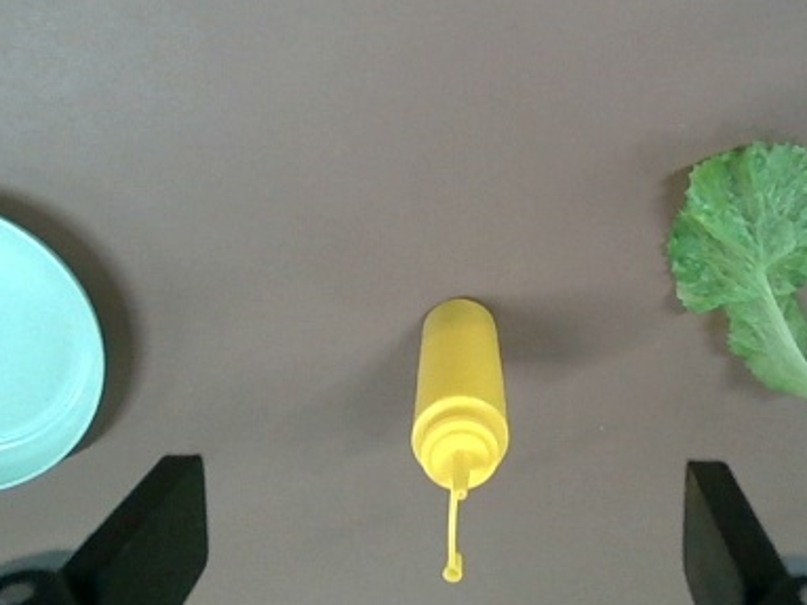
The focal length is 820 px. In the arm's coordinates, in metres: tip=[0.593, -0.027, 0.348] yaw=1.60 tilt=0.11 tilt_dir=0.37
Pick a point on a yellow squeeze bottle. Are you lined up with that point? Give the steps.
Yellow squeeze bottle: pixel (462, 433)
Where the gripper would land: (462, 158)
Offset right in the picture ≈ -0.002 m
Offset up in the picture ≈ -0.105 m
Picture right, in the arm's axes = (cos(yaw), sin(yaw)) = (cos(1.60), sin(1.60)) = (-0.029, 1.000)
Picture up, in the arm's axes = (-sin(yaw), cos(yaw)) = (-1.000, -0.029)
Move = offset right × picture right + offset up × picture up = -0.002 × (-0.029, 1.000) + (-0.105) × (-1.000, -0.029) = (0.105, 0.001) m
Target = tip + move = (0.593, -0.027) + (0.105, 0.001) = (0.698, -0.026) m
Length of the move = √(0.105² + 0.001²) = 0.105 m
Lined up (within 0.02 m)? 0.105 ≥ 0.02, so no
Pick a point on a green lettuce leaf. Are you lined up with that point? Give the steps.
Green lettuce leaf: pixel (757, 230)
Where the gripper would land: (462, 158)
Offset right in the picture ≈ 0.181 m
Offset up in the picture ≈ -0.045 m
Picture right, in the arm's axes = (cos(yaw), sin(yaw)) = (cos(1.60), sin(1.60)) = (-0.029, 1.000)
Picture up, in the arm's axes = (-sin(yaw), cos(yaw)) = (-1.000, -0.029)
Move = offset right × picture right + offset up × picture up = 0.181 × (-0.029, 1.000) + (-0.045) × (-1.000, -0.029) = (0.040, 0.182) m
Target = tip + move = (0.593, -0.027) + (0.040, 0.182) = (0.633, 0.155) m
Length of the move = √(0.040² + 0.182²) = 0.186 m
Lined up (within 0.02 m)? 0.186 ≥ 0.02, so no
